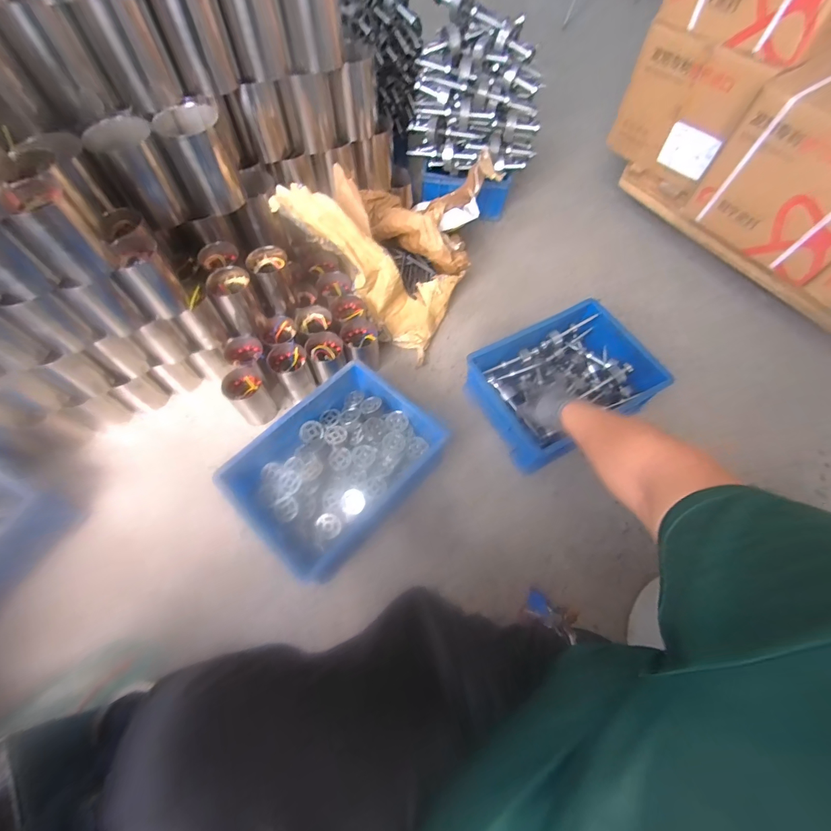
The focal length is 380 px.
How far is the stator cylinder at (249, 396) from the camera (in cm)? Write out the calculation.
Opposite edges: (230, 370), (273, 420)
Real size ≈ 16.4 cm
Size in pixels = √((273 - 230)² + (420 - 370)²) = 66 px
Distance = focal length × real size / size in pixels = 380 × 16.4 / 66 = 94.4 cm
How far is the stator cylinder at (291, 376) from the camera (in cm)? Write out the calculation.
Opposite edges: (276, 344), (309, 393)
Real size ≈ 15.4 cm
Size in pixels = √((309 - 276)² + (393 - 344)²) = 59 px
Distance = focal length × real size / size in pixels = 380 × 15.4 / 59 = 99.2 cm
